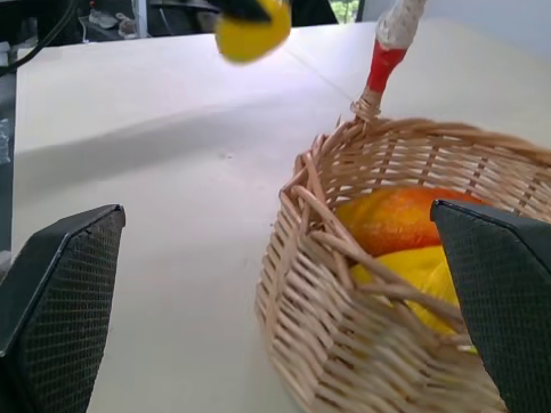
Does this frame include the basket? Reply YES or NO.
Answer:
YES
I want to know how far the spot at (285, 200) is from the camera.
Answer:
The depth is 8.5 in.
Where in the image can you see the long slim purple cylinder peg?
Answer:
I can't tell, because I don't see any long slim purple cylinder peg.
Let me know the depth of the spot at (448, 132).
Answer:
I'd say 11.4 in.
